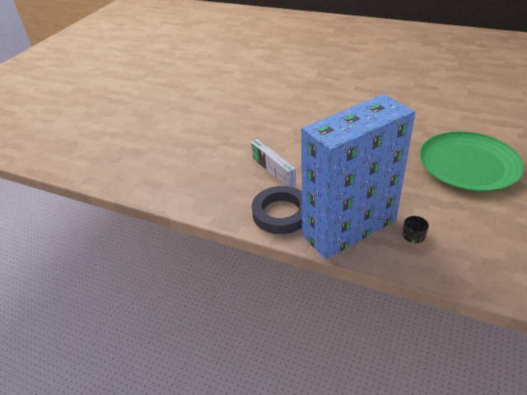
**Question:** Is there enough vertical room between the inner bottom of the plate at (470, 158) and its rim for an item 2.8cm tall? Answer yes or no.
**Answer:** No

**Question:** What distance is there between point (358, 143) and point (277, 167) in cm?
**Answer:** 30.7

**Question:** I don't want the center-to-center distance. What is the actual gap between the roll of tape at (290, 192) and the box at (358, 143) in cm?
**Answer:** 1.7

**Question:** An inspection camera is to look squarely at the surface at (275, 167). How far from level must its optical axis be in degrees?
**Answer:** 1

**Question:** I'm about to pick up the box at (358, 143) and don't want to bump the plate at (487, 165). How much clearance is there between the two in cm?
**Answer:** 13.9

